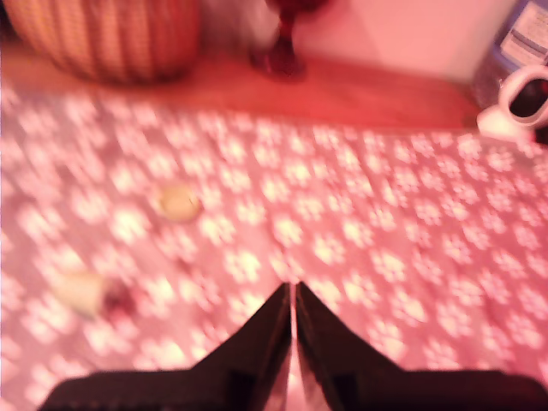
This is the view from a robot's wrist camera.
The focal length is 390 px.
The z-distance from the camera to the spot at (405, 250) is 0.399 m.
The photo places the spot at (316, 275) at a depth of 0.355 m.
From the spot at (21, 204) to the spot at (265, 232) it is 0.213 m.
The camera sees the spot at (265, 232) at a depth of 0.372 m.
